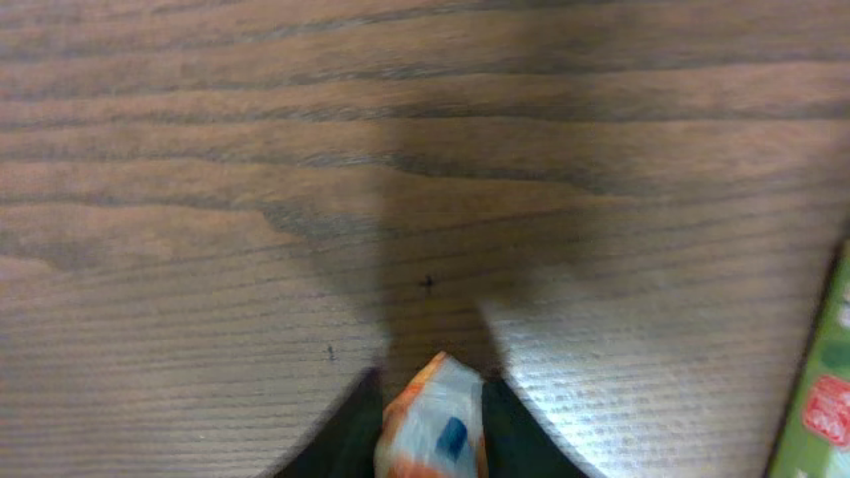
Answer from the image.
From where the fingers are now, what move reaches the pale green packet? Give all three directions.
A: 101 millimeters right, 27 millimeters up, 5 millimeters forward
B: 101 millimeters left, 27 millimeters down, 5 millimeters forward
C: 101 millimeters right, 27 millimeters down, 5 millimeters forward
D: 101 millimeters left, 27 millimeters up, 5 millimeters forward
Answer:
C
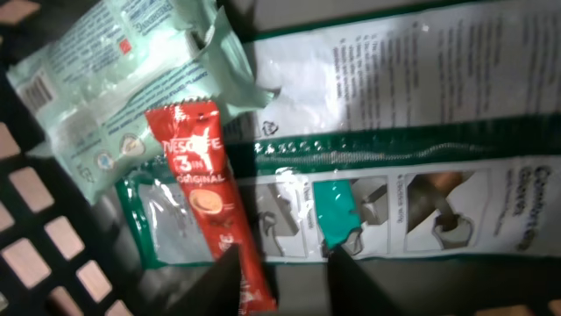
From where the fingers are now, what move reaches the pale green packet at pixel (88,112)? Give all three directions.
A: 94 millimeters left, 31 millimeters down, 63 millimeters forward
B: 94 millimeters left, 31 millimeters up, 63 millimeters forward
C: 94 millimeters right, 31 millimeters up, 63 millimeters forward
D: 94 millimeters right, 31 millimeters down, 63 millimeters forward
Answer:
B
